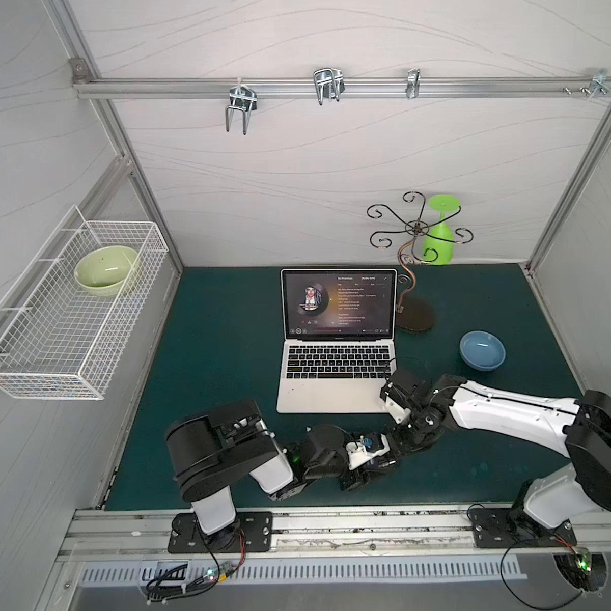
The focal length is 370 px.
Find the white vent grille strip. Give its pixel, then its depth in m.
(153, 572), 0.714 m
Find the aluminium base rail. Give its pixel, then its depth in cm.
(348, 531), 76.3 cm
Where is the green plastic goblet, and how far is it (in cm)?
(438, 240), 85.7 cm
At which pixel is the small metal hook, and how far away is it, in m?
(412, 88), 0.795 m
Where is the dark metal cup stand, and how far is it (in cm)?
(417, 315), 109.9 cm
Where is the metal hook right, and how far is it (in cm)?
(600, 75), 78.0 cm
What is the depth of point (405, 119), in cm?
90.0
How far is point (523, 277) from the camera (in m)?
1.226
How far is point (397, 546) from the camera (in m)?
0.743
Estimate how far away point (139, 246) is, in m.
0.728
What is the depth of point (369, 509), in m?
0.784
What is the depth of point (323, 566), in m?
0.715
